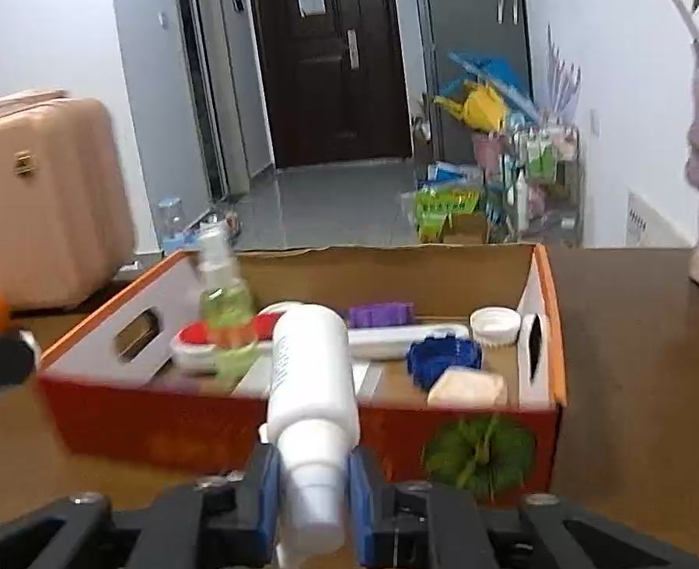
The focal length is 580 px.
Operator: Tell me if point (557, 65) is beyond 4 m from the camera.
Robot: no
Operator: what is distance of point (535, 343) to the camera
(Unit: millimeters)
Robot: 374 mm
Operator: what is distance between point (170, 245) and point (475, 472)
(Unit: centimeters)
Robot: 289.8 cm
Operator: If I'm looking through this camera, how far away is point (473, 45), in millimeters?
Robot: 2783 mm
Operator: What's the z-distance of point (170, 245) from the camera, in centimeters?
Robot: 297.7 cm
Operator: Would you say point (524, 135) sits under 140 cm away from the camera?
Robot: no
